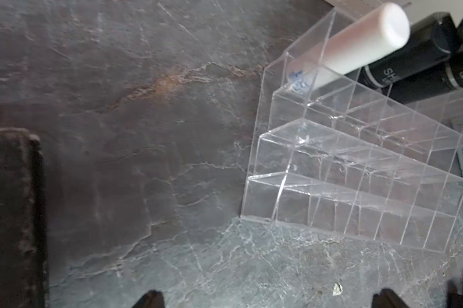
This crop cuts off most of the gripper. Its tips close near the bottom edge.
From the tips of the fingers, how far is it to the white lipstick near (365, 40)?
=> approx. 10.2 centimeters
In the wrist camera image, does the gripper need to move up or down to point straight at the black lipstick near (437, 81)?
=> up
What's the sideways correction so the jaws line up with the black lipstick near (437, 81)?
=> right 8.6 centimeters
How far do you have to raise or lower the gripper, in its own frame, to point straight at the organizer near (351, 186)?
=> down 4.3 centimeters
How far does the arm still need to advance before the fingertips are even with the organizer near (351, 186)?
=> approx. 12.0 centimeters
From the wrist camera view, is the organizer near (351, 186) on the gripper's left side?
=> no
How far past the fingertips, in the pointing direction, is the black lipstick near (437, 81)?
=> approx. 8.3 centimeters
